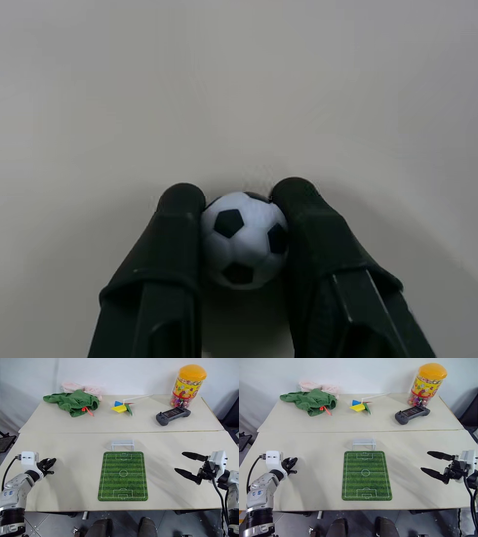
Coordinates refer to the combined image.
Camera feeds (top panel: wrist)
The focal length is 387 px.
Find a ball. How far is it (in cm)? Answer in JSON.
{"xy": [245, 237], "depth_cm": 7.6}
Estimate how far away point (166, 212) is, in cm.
7.5
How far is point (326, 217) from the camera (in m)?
0.071
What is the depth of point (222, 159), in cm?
10.9
